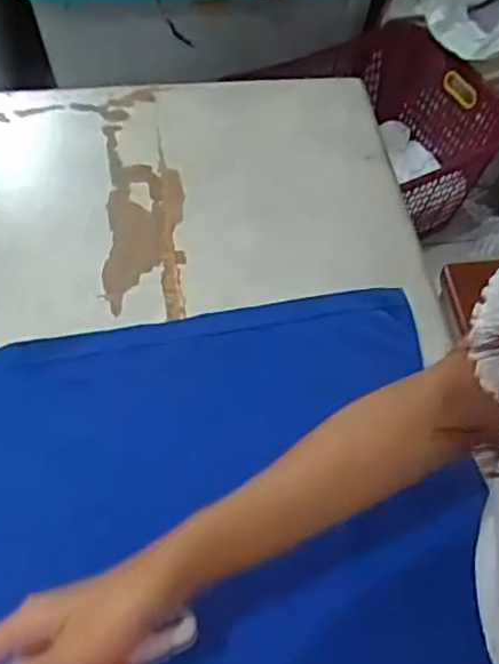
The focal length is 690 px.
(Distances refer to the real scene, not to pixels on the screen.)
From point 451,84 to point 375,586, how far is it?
1.47m

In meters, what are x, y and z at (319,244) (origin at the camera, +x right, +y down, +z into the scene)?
(0.062, -0.076, 0.606)

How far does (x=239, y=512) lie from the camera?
0.38 metres

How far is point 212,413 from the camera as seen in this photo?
55.4 centimetres

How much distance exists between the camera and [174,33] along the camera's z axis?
1.50 metres

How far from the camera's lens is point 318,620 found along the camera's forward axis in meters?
0.45

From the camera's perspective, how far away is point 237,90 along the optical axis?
27.54 inches

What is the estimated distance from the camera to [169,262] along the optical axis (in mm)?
583

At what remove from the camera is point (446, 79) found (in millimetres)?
1647

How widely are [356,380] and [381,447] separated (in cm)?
17.3

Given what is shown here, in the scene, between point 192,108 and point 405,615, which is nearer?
point 405,615

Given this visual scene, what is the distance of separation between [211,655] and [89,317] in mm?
271

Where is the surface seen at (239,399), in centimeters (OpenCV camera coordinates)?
(-0.8, 5.5, 55.3)

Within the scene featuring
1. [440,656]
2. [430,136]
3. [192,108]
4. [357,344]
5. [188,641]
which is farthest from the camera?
[430,136]

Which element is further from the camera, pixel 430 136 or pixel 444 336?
pixel 430 136

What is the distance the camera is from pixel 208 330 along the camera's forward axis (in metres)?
0.54

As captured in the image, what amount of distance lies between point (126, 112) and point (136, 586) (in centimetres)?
46.9

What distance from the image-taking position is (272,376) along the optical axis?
0.55 metres

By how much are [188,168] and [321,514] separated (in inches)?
14.53

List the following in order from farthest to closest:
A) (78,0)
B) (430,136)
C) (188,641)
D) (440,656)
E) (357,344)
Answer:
(430,136), (78,0), (357,344), (440,656), (188,641)

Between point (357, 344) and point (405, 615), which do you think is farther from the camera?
point (357, 344)

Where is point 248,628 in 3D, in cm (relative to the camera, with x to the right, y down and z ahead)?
(-0.1, 19.7, 44.5)

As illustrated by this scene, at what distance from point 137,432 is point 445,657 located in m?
0.28
